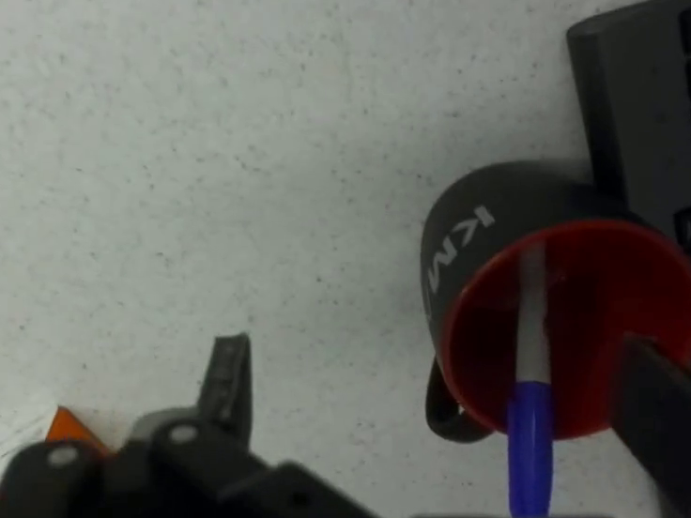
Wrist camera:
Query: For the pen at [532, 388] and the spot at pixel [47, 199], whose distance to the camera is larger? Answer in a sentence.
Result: Comparing the spot at pixel [47, 199] and the pen at [532, 388], the more distant object is the spot at pixel [47, 199].
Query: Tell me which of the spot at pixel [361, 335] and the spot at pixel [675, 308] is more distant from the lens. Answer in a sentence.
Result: Of the pair the spot at pixel [361, 335] and the spot at pixel [675, 308], the one farther out is the spot at pixel [361, 335].
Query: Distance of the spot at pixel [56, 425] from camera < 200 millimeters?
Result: no
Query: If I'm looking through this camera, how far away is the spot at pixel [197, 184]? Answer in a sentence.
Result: The distance between the lens and the spot at pixel [197, 184] is 296 millimeters.
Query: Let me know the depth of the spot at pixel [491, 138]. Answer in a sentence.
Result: The spot at pixel [491, 138] sits 299 millimeters from the camera.
